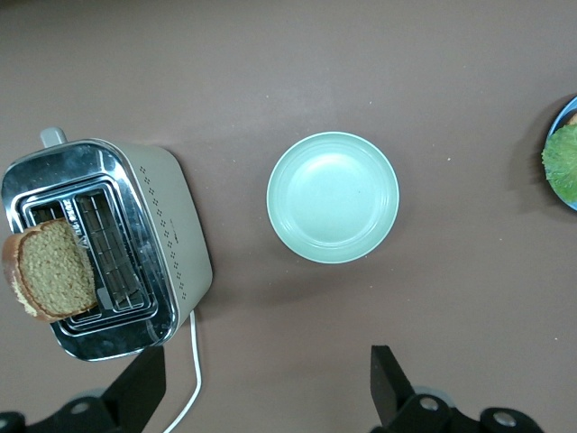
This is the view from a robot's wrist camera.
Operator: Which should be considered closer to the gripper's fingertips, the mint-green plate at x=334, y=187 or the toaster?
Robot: toaster
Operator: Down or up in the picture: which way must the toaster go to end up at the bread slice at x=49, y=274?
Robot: down
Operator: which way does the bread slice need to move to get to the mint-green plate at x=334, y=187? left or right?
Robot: right
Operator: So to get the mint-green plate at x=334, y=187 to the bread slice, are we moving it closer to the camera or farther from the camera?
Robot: closer
